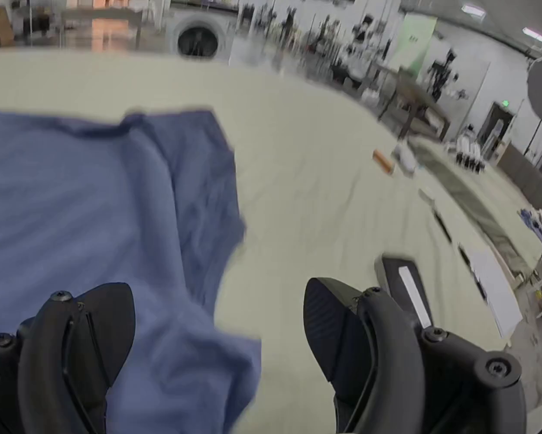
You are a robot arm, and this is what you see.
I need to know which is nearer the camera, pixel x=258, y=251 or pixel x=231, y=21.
pixel x=258, y=251
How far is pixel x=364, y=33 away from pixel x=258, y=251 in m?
5.19 metres
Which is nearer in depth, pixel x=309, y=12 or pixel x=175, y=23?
pixel x=175, y=23
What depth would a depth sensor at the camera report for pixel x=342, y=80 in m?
4.28 metres
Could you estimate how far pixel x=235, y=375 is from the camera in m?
0.20 metres
